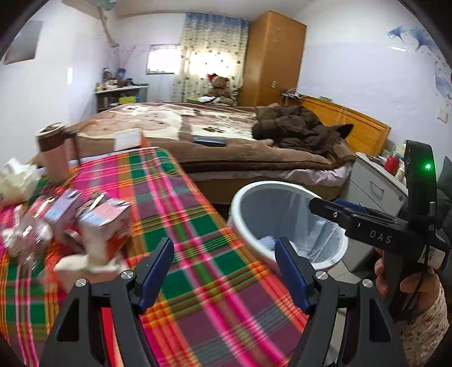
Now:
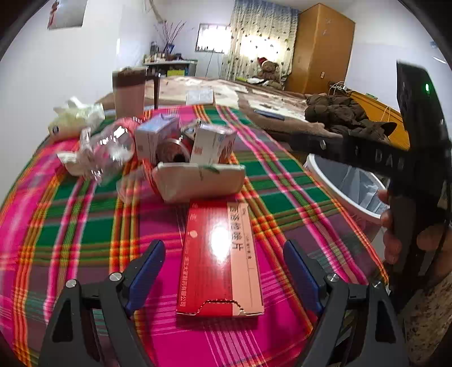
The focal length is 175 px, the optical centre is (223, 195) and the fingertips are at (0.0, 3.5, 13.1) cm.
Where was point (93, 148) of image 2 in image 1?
[23, 232]
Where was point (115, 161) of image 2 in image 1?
[40, 242]
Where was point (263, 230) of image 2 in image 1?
[156, 319]
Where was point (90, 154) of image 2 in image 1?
[20, 240]
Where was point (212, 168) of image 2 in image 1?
[90, 272]
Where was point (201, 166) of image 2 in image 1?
[81, 269]
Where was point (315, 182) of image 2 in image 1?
[232, 243]
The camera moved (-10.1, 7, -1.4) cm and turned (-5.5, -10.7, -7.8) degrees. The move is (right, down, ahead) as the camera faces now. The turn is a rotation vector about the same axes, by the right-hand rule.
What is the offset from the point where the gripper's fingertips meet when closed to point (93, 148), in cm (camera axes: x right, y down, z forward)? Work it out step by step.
Match in image 1: (23, 232)
Lens distortion: too large to triangulate
Depth by eye ≈ 16.2 cm
Right of the camera ≈ -15.7 cm
Down from the camera ≈ -5.6 cm
From the fingertips = (right, down, depth) - fingertips = (-15.7, -5.6, 16.2) - (0.0, 3.5, 13.1) = (-15.7, -9.1, 3.1) cm
Between the fingers? no
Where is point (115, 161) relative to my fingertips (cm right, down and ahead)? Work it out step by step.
Match in image 1: (40, 242)
Lens distortion: too large to triangulate
Depth by eye ≈ 18.8 cm
Right of the camera ≈ -13.7 cm
Down from the camera ≈ -4.3 cm
From the fingertips = (right, down, depth) - fingertips = (-13.7, -4.3, 18.8) - (0.0, 3.5, 13.1) = (-13.7, -7.8, 5.7) cm
Between the fingers? no
